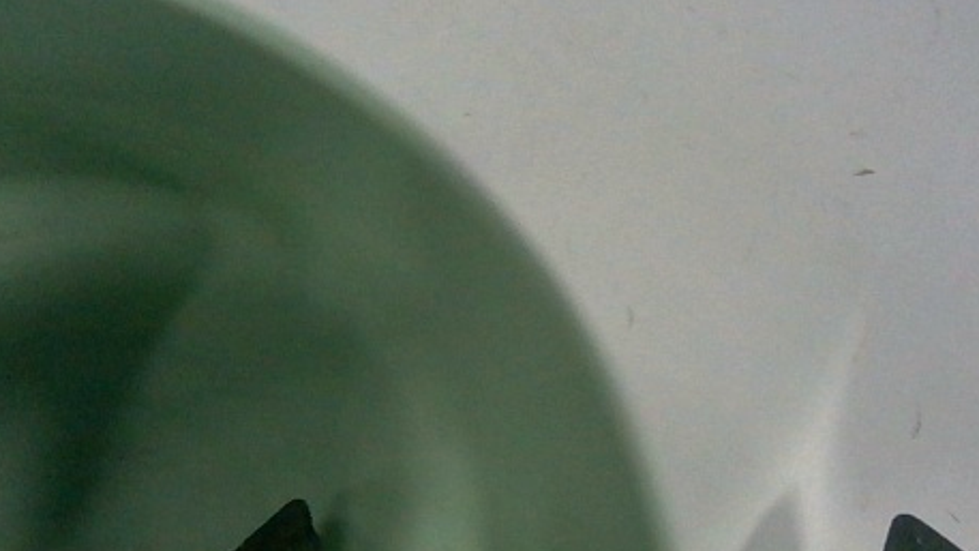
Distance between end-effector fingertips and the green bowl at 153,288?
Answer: Around 6.1 centimetres to the green bowl at 153,288.
